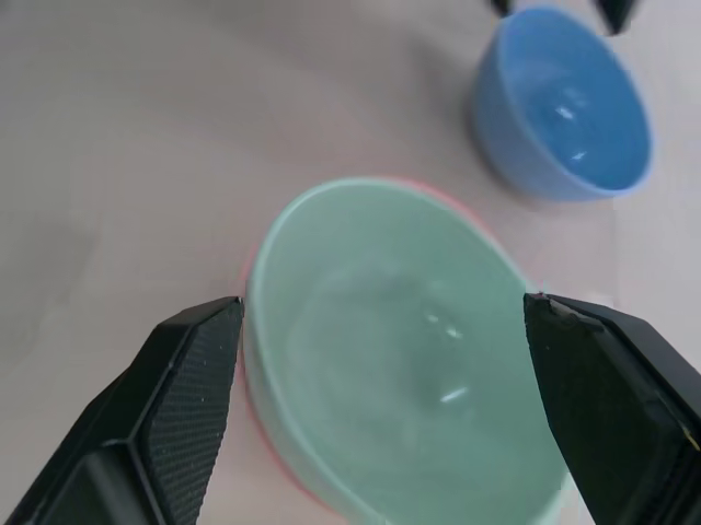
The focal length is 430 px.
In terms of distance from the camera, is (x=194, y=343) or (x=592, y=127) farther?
(x=592, y=127)

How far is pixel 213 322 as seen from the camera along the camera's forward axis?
0.081 metres

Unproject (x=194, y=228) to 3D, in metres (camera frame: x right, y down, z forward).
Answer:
(-0.068, -0.015, 0.196)

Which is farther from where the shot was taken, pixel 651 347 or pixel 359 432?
pixel 359 432

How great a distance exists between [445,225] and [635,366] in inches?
4.64

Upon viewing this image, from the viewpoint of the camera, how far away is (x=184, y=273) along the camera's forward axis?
0.620ft

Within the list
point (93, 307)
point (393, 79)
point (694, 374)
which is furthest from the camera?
point (393, 79)

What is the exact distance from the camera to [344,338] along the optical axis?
0.629ft

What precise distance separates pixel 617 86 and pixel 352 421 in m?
0.287

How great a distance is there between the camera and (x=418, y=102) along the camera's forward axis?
28.4cm

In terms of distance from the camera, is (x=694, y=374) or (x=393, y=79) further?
(x=393, y=79)

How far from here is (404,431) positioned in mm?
188

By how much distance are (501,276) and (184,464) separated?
0.145m

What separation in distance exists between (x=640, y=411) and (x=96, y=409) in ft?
0.251

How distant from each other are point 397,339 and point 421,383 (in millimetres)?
22

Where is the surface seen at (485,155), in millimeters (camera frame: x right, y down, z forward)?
(98, -74, 300)

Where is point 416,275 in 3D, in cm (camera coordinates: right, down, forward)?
(3.2, 0.6, 19.5)

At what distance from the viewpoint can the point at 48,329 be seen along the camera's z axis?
16.1cm

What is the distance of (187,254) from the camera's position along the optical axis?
0.629 ft

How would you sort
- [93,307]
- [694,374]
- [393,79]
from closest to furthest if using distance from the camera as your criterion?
1. [694,374]
2. [93,307]
3. [393,79]

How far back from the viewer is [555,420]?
85mm

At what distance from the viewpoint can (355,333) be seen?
0.637 feet

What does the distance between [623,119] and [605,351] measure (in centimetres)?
29.5
